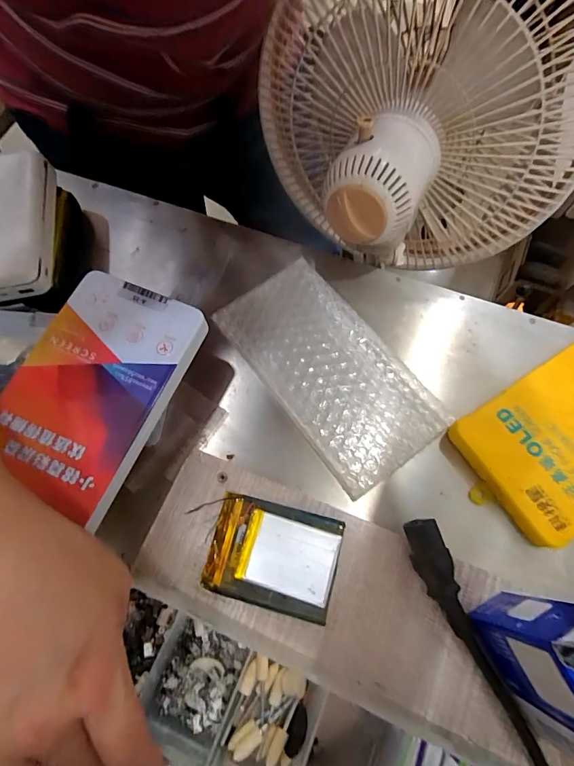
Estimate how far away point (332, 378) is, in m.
0.327
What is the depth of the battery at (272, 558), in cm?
26.8
